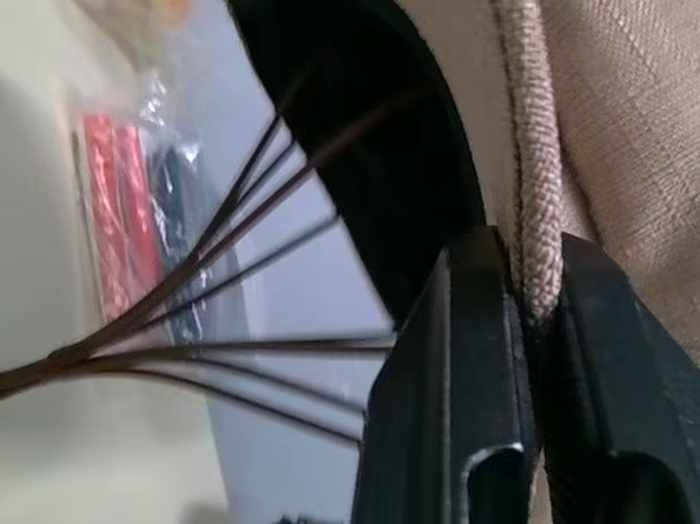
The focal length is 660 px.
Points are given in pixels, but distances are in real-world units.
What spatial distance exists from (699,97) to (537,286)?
2.36 inches

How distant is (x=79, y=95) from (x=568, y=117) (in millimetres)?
457

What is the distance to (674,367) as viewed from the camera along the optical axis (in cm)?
6.3

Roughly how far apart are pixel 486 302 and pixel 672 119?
2.22 inches

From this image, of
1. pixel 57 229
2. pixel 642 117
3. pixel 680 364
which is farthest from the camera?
pixel 57 229

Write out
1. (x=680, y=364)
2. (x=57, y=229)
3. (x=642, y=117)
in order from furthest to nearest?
(x=57, y=229), (x=642, y=117), (x=680, y=364)

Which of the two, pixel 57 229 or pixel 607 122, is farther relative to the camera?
pixel 57 229

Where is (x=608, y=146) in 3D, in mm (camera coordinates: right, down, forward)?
(42, -19, 102)

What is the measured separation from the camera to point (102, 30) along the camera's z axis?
21.04 inches

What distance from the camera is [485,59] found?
7.7 centimetres

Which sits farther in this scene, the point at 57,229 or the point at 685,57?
the point at 57,229

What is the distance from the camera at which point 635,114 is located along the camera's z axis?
102mm

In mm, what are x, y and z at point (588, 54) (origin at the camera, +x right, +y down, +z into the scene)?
(40, -35, 104)

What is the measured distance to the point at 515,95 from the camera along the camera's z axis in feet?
0.234

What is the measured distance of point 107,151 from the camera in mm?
486

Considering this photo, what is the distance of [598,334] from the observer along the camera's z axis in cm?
6.5

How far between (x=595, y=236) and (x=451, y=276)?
0.040 metres

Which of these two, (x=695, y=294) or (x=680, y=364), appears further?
(x=695, y=294)

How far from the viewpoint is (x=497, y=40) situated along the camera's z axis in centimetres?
7.1

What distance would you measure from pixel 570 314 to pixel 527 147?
0.019m

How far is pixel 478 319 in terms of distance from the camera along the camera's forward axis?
0.069 m

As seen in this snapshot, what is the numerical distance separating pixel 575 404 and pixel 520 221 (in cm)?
2.1

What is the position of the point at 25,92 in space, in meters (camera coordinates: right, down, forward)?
(-0.209, -0.110, 0.435)
